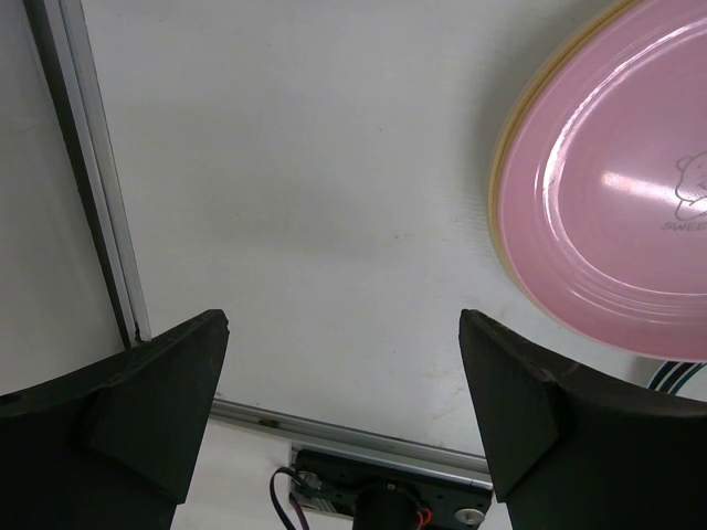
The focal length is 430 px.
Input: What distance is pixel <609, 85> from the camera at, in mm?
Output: 197 mm
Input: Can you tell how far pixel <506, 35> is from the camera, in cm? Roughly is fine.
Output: 21 cm
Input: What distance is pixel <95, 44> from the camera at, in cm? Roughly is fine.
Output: 25 cm
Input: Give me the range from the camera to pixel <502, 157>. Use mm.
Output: 215 mm
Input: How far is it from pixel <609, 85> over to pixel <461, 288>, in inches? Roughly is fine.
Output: 6 in
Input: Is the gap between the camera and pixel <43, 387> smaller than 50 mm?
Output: no
